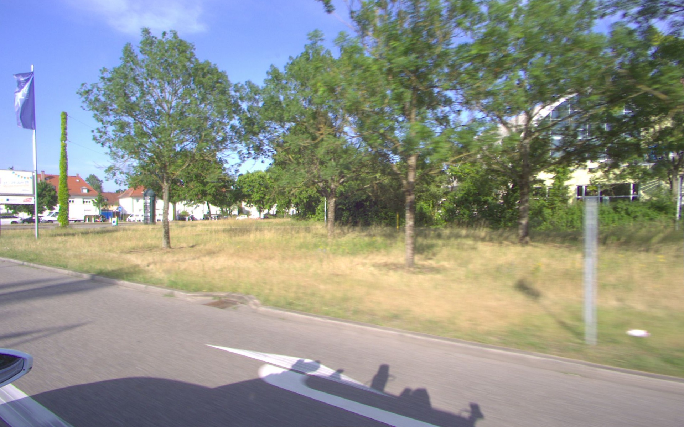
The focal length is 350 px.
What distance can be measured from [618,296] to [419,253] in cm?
656

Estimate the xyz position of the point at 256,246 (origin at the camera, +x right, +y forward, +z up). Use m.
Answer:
(-3.79, 15.49, -1.15)

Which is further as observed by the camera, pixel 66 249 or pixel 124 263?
pixel 66 249

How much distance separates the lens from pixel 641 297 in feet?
21.3

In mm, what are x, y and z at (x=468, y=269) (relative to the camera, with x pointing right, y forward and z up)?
(3713, 10315, -1393)

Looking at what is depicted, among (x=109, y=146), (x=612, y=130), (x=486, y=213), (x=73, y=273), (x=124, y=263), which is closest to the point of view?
(x=73, y=273)

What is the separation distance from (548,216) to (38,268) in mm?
27920

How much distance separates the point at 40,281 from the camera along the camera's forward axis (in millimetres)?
8411

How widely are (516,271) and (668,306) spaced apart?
294 centimetres

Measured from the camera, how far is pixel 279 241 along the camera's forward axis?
53.5ft

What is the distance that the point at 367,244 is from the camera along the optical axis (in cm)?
1494

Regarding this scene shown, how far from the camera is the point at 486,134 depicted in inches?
298

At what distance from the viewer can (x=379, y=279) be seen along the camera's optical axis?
8448 millimetres

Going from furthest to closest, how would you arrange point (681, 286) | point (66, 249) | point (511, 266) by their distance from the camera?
point (66, 249) > point (511, 266) > point (681, 286)

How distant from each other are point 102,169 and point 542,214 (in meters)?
27.4

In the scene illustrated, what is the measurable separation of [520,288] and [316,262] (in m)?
5.68

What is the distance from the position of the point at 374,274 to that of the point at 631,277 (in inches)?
226

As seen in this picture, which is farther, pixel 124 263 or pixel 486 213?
pixel 486 213

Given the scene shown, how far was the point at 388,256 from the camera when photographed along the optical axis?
12728 millimetres

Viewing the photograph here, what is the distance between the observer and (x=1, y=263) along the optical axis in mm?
11828

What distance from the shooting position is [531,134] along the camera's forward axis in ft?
42.8

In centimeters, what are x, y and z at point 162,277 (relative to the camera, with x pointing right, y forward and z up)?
(-443, 861, -137)

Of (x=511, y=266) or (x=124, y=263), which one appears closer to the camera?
(x=511, y=266)
